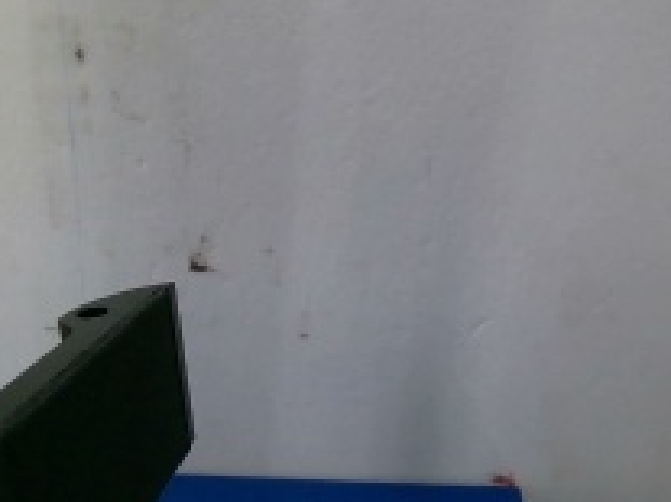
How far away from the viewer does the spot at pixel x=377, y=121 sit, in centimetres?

Roughly 23.4 centimetres.

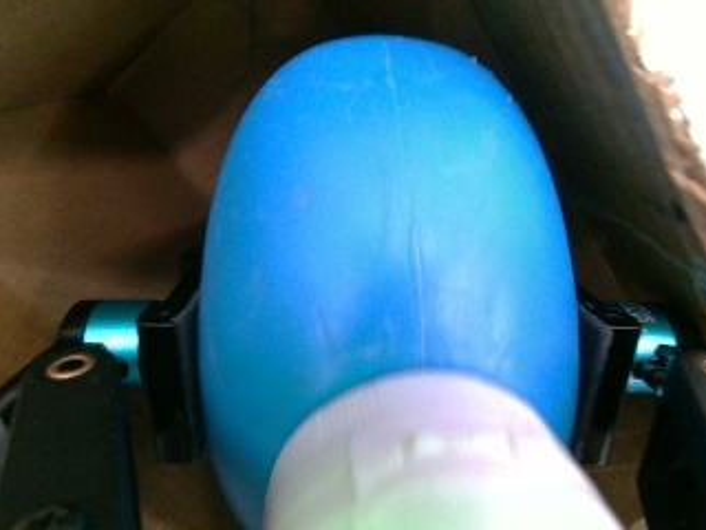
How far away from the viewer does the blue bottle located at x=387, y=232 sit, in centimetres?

Roughly 7.0 centimetres.

